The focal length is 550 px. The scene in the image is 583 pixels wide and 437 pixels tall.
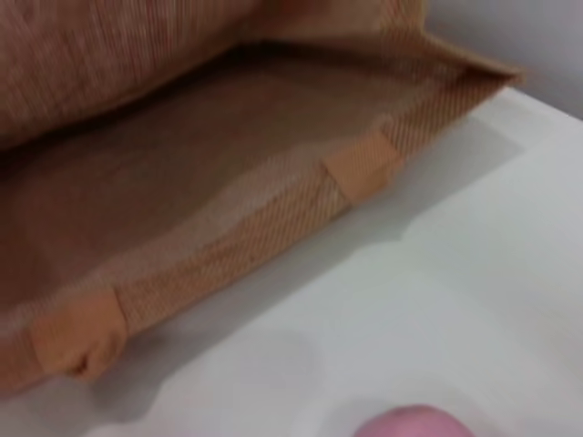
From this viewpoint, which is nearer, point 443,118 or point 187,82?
point 443,118

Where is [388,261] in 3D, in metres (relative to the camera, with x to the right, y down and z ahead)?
(0.047, 0.022, 0.286)

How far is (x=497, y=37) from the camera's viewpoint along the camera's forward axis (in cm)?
40.1

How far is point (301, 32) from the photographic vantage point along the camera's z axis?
34.9cm

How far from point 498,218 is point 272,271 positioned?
0.125m

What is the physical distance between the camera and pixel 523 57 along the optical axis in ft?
1.295

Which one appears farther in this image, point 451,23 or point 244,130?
point 451,23

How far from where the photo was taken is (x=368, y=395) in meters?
0.240

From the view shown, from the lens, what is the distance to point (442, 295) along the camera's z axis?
27.0 cm

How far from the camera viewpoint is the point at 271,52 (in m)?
0.412

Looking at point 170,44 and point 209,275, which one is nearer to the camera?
point 209,275

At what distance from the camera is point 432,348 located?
25.2 cm

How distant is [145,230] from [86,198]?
0.166 feet

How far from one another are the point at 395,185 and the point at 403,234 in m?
0.037

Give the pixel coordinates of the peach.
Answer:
(414, 423)

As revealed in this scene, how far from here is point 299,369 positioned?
25.0cm

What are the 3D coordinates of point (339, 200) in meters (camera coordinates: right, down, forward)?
(0.022, -0.010, 0.289)

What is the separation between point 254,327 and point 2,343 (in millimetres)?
113
